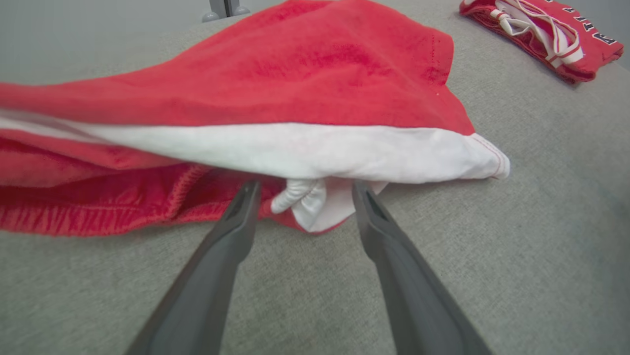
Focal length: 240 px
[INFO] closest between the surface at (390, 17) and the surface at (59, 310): The surface at (59, 310).
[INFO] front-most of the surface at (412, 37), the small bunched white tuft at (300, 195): The small bunched white tuft at (300, 195).
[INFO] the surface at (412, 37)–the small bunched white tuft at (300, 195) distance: 14.7cm.
